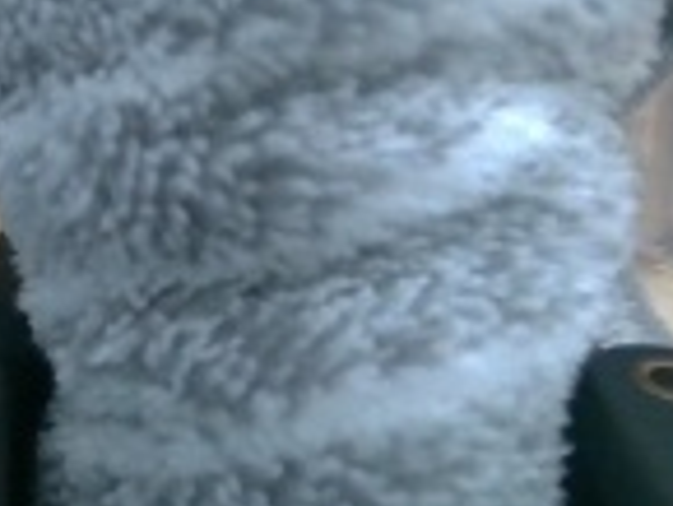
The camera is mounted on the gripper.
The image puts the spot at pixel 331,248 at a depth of 6.5 centimetres.
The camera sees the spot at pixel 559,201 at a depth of 6.9 centimetres.
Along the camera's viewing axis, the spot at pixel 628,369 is 8.0 centimetres out.
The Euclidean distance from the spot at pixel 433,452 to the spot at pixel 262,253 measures 1.7 centimetres.
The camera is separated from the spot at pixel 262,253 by 6.5 centimetres.
